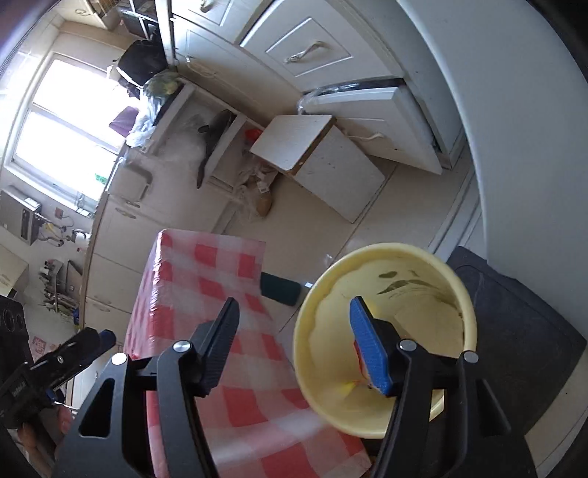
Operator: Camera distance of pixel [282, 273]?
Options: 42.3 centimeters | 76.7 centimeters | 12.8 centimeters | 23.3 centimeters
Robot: 76.7 centimeters
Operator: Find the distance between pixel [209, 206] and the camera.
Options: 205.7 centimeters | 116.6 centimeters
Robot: 116.6 centimeters
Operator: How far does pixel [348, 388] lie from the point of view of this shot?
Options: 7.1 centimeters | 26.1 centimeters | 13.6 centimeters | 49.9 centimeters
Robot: 26.1 centimeters
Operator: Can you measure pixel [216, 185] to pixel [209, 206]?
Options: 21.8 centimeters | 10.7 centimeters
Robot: 21.8 centimeters
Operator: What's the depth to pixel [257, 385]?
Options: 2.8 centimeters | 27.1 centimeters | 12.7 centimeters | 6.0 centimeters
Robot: 27.1 centimeters
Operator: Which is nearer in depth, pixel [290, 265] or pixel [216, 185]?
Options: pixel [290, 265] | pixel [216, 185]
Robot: pixel [290, 265]
